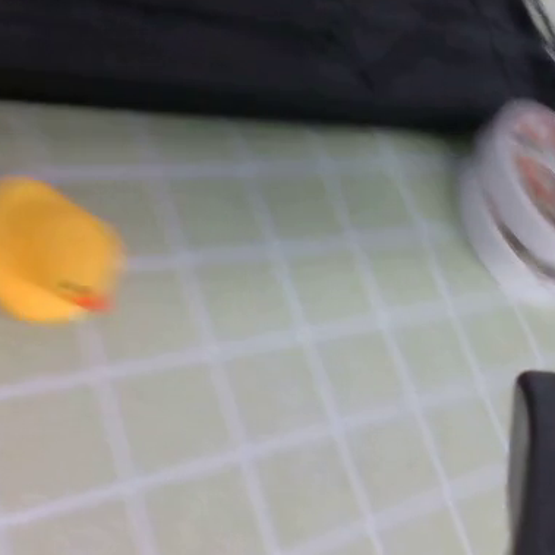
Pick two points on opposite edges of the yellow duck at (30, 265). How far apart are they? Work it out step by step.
Physical size ≈ 4.3 cm
Edges: (1, 308), (74, 202)
Size in the image = √((74 − 1)² + (308 − 202)²) = 129 px
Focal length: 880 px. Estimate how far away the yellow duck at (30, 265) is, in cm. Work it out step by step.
Distance from the camera = focal length × physical size ÷ size in the image = 880 × 4.3 ÷ 129 = 29.3 cm
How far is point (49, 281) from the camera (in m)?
0.30
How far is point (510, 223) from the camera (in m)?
0.47
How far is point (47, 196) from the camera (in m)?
0.31
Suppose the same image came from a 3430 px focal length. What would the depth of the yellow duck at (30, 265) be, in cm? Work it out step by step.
Distance from the camera = focal length × physical size ÷ size in the image = 3430 × 4.3 ÷ 129 = 114.3 cm
